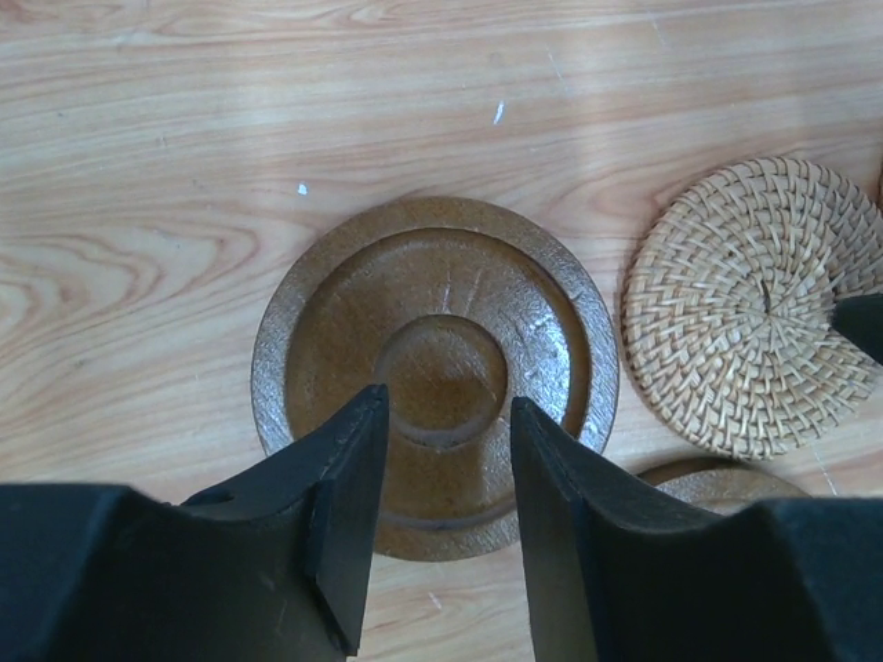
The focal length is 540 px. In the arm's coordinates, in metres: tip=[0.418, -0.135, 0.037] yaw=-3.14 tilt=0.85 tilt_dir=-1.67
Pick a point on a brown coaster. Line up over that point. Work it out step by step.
Brown coaster: at (443, 299)
Spot straight below the gripper: (442, 395)
Gap right in the picture ≈ -0.001 m
Gap up in the picture ≈ 0.029 m
Picture right, in the arm's axes = (cos(yaw), sin(yaw)) = (cos(-3.14), sin(-3.14)) = (-1.000, -0.002)
Picture up, in the arm's axes = (-sin(yaw), cos(yaw)) = (0.002, -1.000)
Move = gap right × picture right + gap up × picture up = -0.001 × (-1.000, -0.002) + 0.029 × (0.002, -1.000) = (0.001, -0.029) m
Target = tip + move = (0.418, -0.135) + (0.001, -0.029) = (0.419, -0.164) m
Length of the move = √(0.001² + (-0.029)²) = 0.029 m
Lined up before moving (within 0.02 m)? 0.029 ≥ 0.02, so no
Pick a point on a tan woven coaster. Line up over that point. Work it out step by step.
Tan woven coaster: at (737, 359)
Spot straight below the gripper: (442, 395)
Gap right in the picture ≈ 0.101 m
Gap up in the picture ≈ 0.012 m
Picture right, in the arm's axes = (cos(yaw), sin(yaw)) = (cos(-3.14), sin(-3.14)) = (-1.000, -0.002)
Picture up, in the arm's axes = (-sin(yaw), cos(yaw)) = (0.002, -1.000)
Move = gap right × picture right + gap up × picture up = 0.101 × (-1.000, -0.002) + 0.012 × (0.002, -1.000) = (-0.101, -0.012) m
Target = tip + move = (0.418, -0.135) + (-0.101, -0.012) = (0.317, -0.147) m
Length of the move = √((-0.101)² + (-0.012)²) = 0.102 m
Lined up before moving (within 0.02 m)? 0.102 ≥ 0.02, so no
